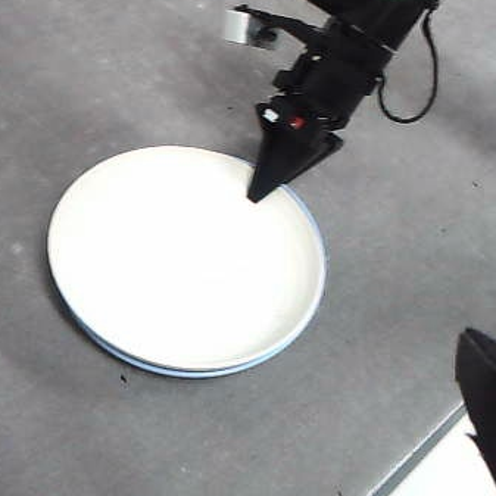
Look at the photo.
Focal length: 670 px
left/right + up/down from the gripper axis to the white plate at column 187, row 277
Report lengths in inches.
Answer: 0.8 inches to the left, then 6.5 inches down.
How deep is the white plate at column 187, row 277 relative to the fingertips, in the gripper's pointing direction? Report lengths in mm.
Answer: 341 millimetres.
